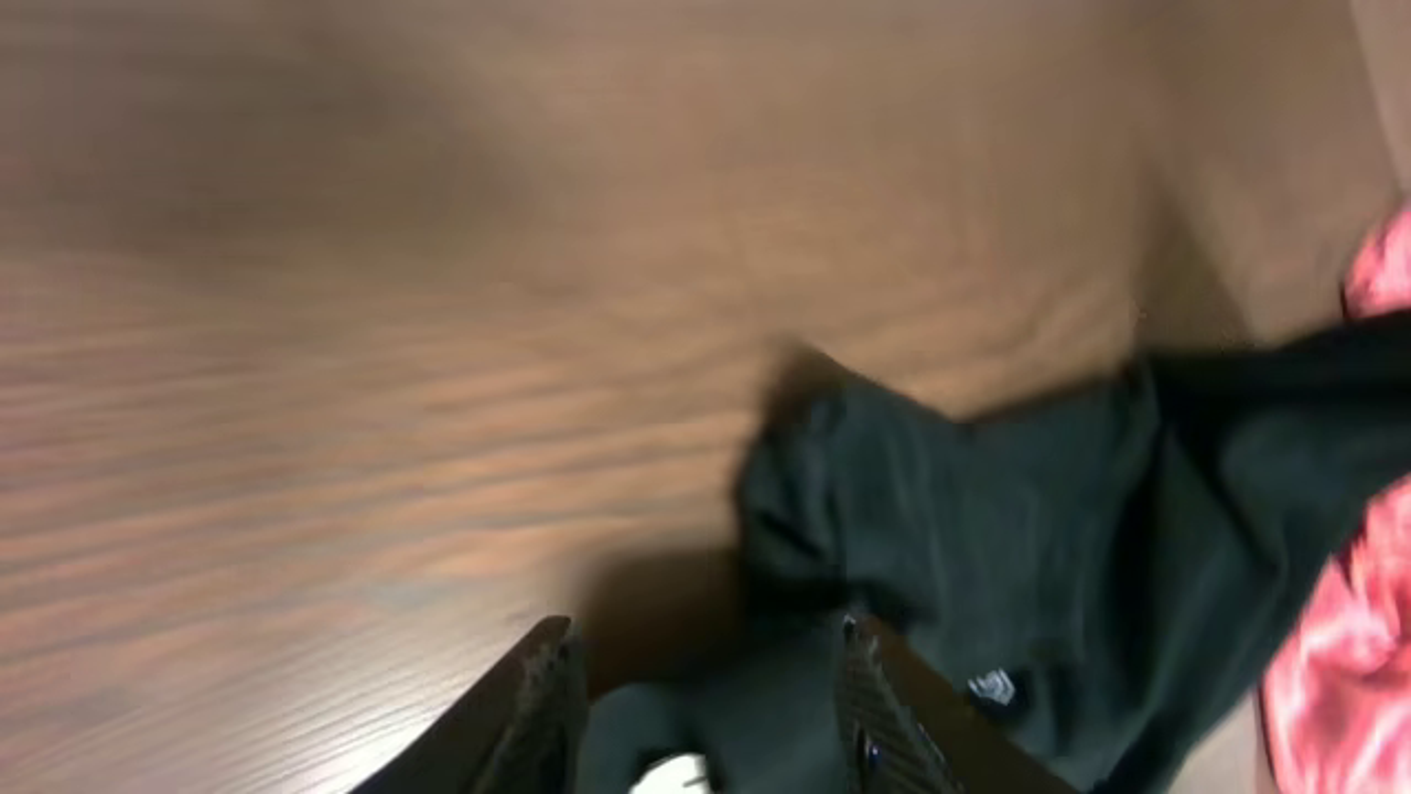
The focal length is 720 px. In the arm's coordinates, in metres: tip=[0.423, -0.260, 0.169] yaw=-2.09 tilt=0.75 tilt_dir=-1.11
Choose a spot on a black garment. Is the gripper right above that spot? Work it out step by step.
Black garment: pixel (1085, 539)
Where the gripper would land: (472, 559)
Gap right in the image ≈ 0.315 m
Gap up in the image ≈ 0.004 m
Image right, in the arm's axes = (cos(yaw), sin(yaw)) = (cos(-2.09), sin(-2.09)) = (-0.496, -0.868)
Image up, in the arm's axes = (-sin(yaw), cos(yaw)) = (0.868, -0.496)
Move = gap right × image right + gap up × image up = 0.315 × (-0.496, -0.868) + 0.004 × (0.868, -0.496) = (-0.153, -0.275) m
Goal = tip + move = (0.423, -0.260) + (-0.153, -0.275) = (0.270, -0.535) m
Length of the move = √((-0.153)² + (-0.275)²) = 0.315 m
Lined up (within 0.02 m)? 0.315 ≥ 0.02, so no
